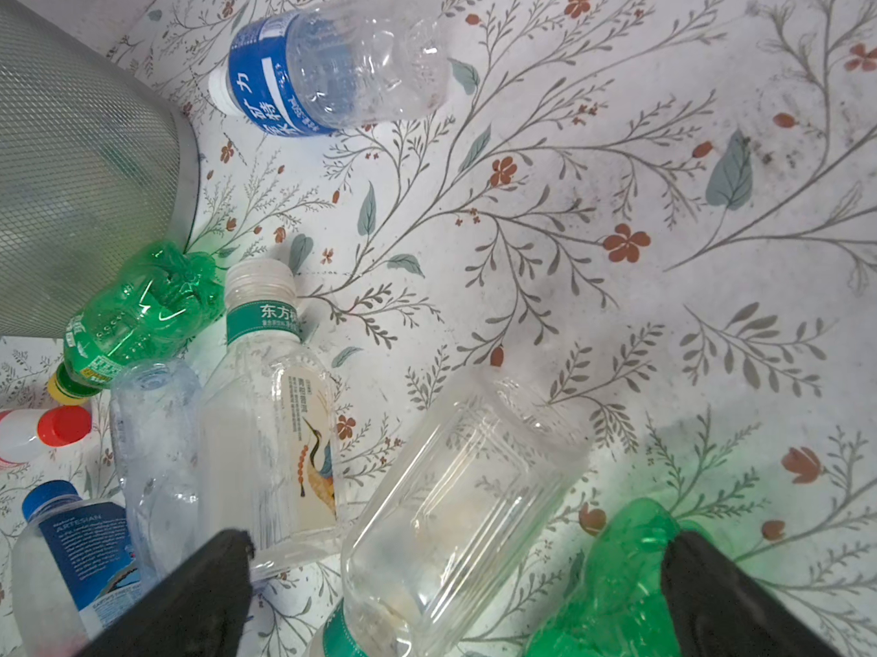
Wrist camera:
Query: What lateral correction lines the TCP up with the green bottle at column 160, row 301?
[A] left 20.2 centimetres
[B] right 20.2 centimetres
Result: [A]
Query: What's the left-right separation from the fingertips to the blue cap at column 57, row 488?
[A] left 30.1 centimetres
[B] right 30.1 centimetres
Result: [A]
Query: Where along the depth axis is the white-capped bottle at column 268, row 431, counting from the camera?
[A] 15.3 centimetres
[B] 21.8 centimetres
Result: [B]
